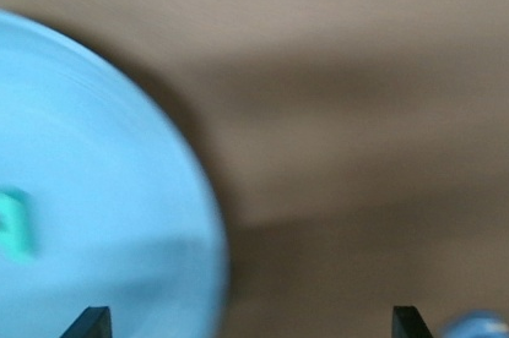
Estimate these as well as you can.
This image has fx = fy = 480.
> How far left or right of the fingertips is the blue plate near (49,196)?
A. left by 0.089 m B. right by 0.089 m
A.
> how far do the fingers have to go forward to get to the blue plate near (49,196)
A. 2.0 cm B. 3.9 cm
B.
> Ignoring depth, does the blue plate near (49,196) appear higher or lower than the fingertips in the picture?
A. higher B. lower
A.
